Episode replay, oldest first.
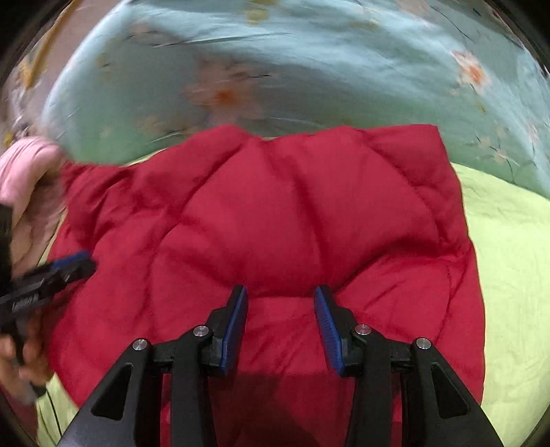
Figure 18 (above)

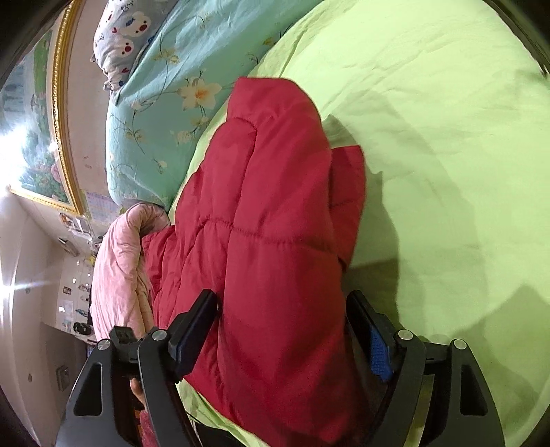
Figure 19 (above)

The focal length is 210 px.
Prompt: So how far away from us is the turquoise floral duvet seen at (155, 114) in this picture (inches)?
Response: 16.5in.

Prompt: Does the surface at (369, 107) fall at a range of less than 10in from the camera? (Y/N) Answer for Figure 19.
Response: Y

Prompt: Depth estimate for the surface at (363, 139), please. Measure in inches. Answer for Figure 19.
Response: Somewhere near 6.3in.

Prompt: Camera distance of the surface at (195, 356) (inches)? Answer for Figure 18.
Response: That's 2.4in.

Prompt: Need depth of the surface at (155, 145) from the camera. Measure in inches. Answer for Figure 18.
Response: Its depth is about 11.5in.

